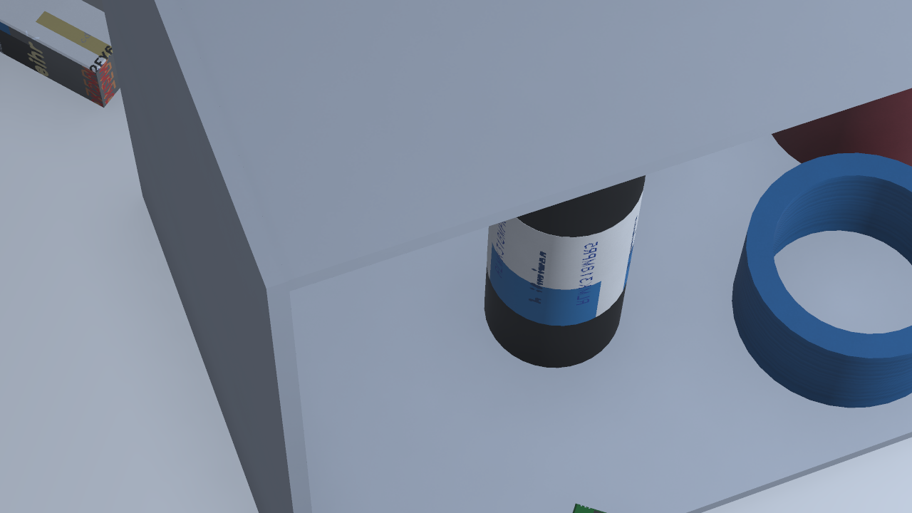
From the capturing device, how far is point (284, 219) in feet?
2.114

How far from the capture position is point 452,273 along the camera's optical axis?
0.988 meters

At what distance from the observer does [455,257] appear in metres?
0.992

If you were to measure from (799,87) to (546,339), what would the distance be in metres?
0.295

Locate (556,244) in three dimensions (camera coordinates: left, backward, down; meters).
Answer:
(-0.039, -0.871, -0.005)

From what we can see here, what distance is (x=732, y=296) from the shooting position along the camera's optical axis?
0.985 meters

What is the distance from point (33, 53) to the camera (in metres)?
1.028

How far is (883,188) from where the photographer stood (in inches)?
37.99

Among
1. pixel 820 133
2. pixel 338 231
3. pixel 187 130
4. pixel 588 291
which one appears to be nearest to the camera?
pixel 338 231

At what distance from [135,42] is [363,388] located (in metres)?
0.227

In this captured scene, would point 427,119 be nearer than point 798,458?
Yes

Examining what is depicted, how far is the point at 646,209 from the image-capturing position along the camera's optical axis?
100.6 centimetres

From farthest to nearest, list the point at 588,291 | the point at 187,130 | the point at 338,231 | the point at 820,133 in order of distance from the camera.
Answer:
the point at 820,133, the point at 588,291, the point at 187,130, the point at 338,231

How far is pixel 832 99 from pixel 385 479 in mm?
338

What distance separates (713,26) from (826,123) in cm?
31.5

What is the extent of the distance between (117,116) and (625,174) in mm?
430

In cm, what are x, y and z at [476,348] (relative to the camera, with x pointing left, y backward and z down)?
(-0.9, -97.1, 4.0)

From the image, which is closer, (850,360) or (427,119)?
(427,119)

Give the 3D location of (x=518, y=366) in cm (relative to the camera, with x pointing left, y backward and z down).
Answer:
(-2.7, -96.7, 4.7)

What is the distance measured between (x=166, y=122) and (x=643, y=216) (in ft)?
0.969

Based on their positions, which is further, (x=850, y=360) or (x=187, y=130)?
(x=850, y=360)

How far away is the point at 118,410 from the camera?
961 mm

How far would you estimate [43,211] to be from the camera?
1007 mm
